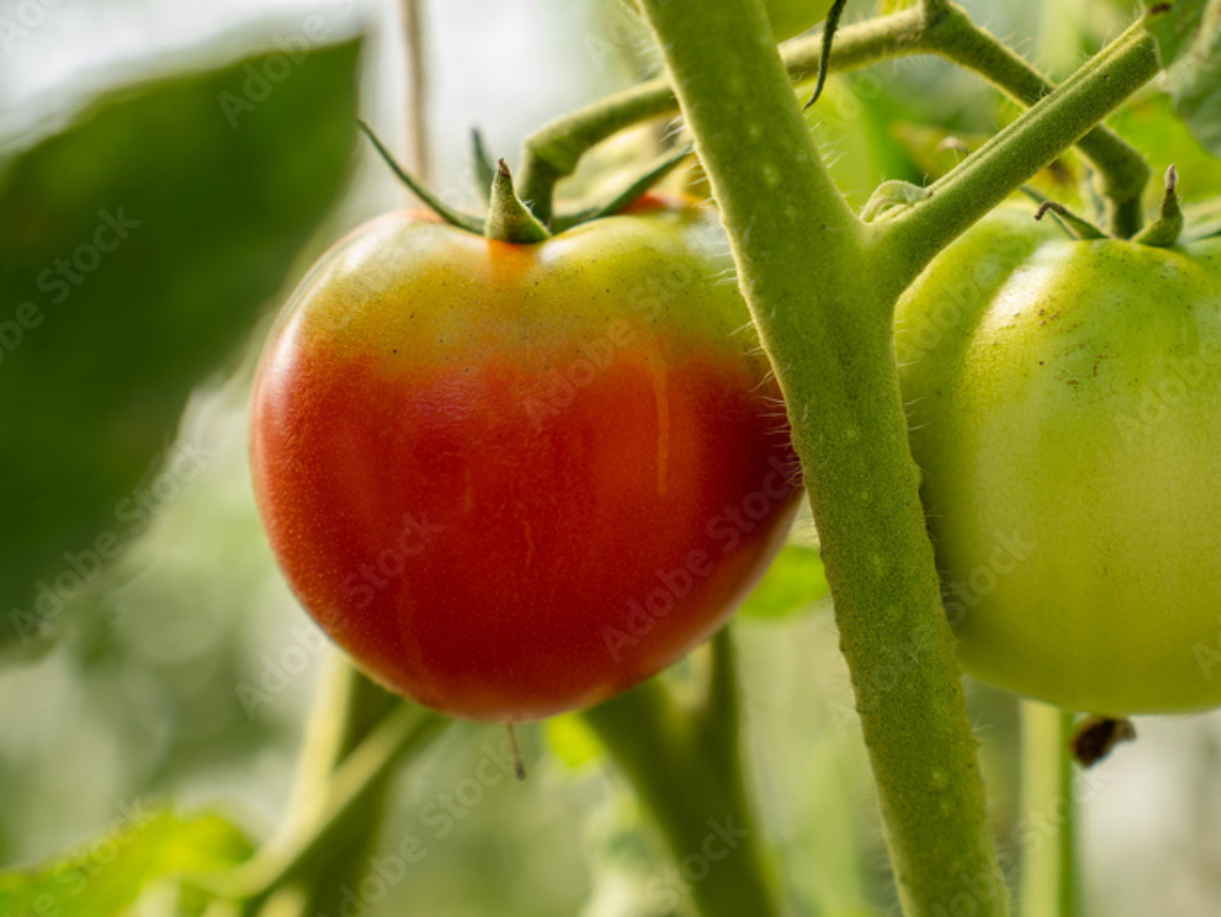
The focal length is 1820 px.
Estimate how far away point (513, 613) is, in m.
0.234
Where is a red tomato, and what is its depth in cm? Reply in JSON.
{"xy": [520, 458], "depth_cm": 23.1}
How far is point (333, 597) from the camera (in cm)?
23.7
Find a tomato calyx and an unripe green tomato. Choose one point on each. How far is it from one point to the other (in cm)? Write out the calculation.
Tomato calyx: pixel (515, 207), depth ≈ 24.3 cm
Unripe green tomato: pixel (1154, 460), depth ≈ 22.6 cm
Gap across the image ≈ 8.8 cm
Depth gap = 24.3 − 22.6 = 1.7 cm
Total distance = √(gap across the image² + depth gap²) = √(8.8² + 1.7²) = 9.0 cm
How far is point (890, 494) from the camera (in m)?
0.208
